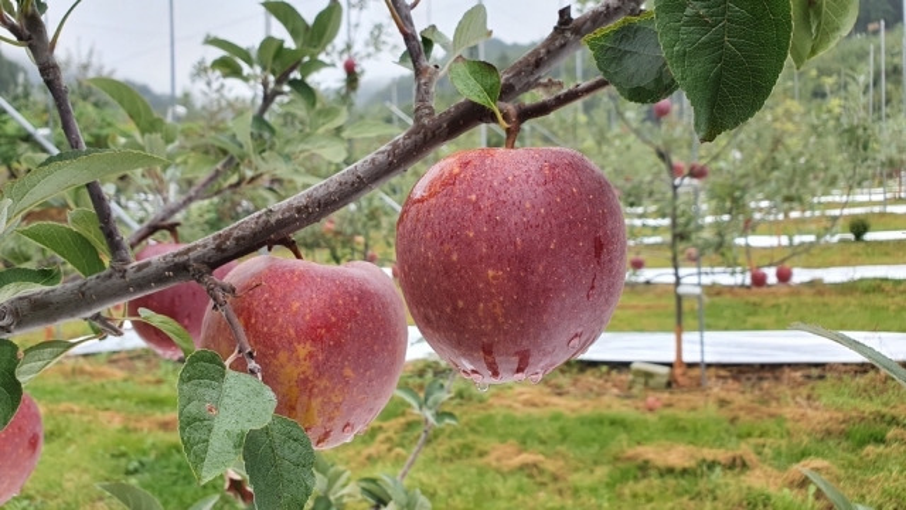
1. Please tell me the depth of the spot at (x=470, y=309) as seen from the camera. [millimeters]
488 mm
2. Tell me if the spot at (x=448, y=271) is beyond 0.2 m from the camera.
Yes
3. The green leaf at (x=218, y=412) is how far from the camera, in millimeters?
443 mm
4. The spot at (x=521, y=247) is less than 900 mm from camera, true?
Yes
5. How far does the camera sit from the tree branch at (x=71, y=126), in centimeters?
59.8 cm
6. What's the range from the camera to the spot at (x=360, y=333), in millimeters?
567 mm
